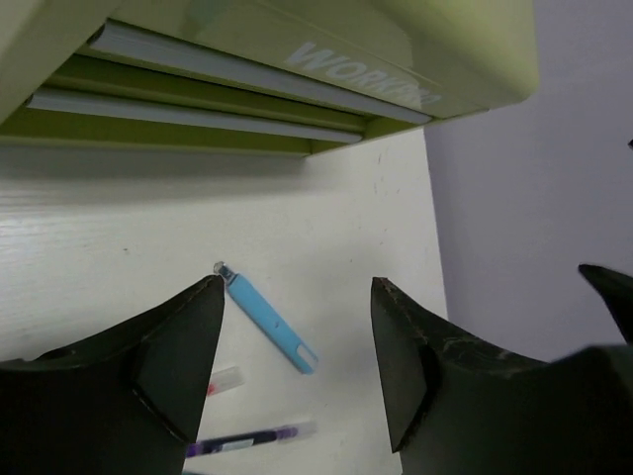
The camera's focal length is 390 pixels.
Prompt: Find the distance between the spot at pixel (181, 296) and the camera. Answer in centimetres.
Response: 11.8 cm

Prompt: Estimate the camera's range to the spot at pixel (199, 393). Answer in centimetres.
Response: 12.0 cm

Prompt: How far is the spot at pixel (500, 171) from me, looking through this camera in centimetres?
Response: 61.9 cm

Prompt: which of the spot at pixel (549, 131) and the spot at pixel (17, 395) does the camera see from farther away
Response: the spot at pixel (549, 131)

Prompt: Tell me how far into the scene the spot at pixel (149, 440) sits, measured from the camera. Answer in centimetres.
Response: 8.4 cm

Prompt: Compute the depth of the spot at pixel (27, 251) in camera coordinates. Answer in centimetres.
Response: 20.5 cm

